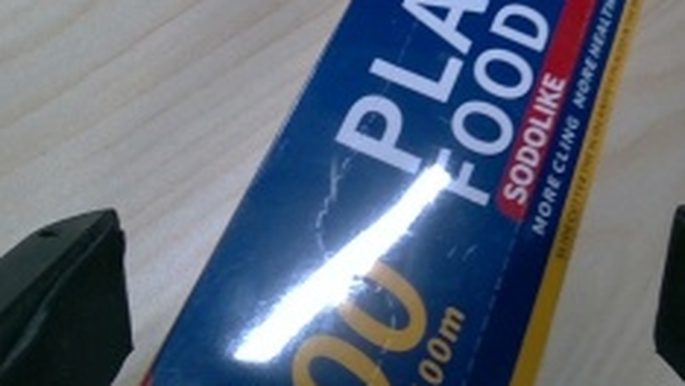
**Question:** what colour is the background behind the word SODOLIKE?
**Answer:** red

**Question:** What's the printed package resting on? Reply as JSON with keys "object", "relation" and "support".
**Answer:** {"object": "printed package", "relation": "on", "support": "light wood-grain surface"}

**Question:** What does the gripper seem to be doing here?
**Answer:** It seems to be lining up to grasp the food wrap box between its fingers.

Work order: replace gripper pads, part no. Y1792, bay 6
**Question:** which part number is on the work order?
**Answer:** Y1792

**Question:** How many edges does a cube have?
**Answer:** 12 edges

**Question:** distance from camera to the box at <414, 244>? Use millimeters. Reply in plain English.
**Answer:** From the viewpoint of this photo, the box at <414, 244> is 93 mm away.

